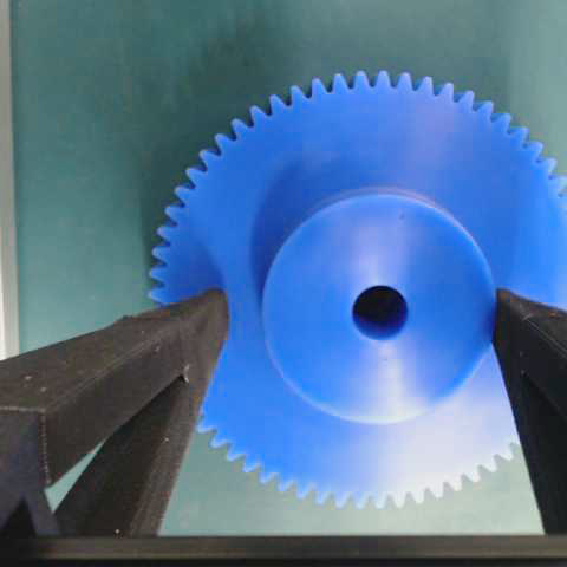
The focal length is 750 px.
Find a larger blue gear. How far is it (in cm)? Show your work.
Pixel: (408, 189)
Edge pixels: (262, 469), (466, 92)
Apparent span = sqrt((466 - 262)^2 + (469 - 92)^2) = 429 px
Real span: about 8.6 cm
Distance = focal length * real span / apparent span = 750 * 8.6 / 429 = 15.0 cm
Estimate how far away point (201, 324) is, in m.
0.140
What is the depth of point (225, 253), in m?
0.144
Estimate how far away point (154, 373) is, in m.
0.116
